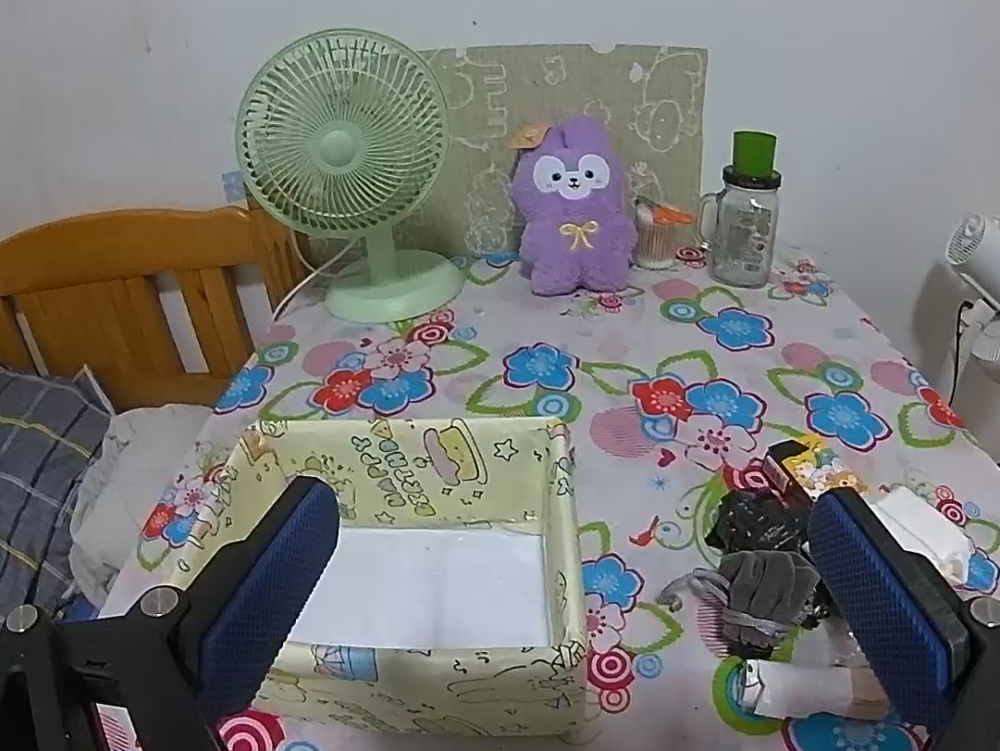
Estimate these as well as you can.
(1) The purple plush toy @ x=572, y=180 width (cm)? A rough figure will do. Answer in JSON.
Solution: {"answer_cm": 12}
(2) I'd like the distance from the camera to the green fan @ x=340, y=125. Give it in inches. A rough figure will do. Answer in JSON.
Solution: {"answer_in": 19}
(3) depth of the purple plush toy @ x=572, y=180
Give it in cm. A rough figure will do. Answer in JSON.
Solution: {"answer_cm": 66}
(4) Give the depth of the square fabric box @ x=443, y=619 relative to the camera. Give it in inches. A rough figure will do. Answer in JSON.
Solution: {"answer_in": 12}
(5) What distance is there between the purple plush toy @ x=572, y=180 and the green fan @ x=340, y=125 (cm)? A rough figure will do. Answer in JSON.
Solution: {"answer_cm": 28}
